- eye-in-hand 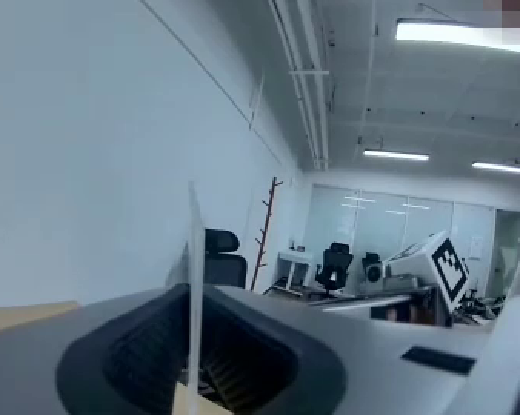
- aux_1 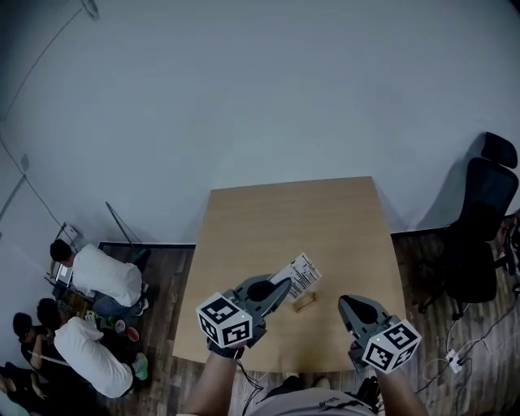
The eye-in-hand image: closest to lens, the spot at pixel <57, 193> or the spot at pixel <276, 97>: The spot at pixel <57, 193>
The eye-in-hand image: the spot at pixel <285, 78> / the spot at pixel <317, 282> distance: 12.8 feet
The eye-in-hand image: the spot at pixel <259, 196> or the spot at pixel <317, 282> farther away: The spot at pixel <317, 282>
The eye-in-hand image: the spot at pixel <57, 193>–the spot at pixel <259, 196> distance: 7.5 feet
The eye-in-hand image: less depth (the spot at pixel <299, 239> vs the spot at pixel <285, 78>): The spot at pixel <285, 78>
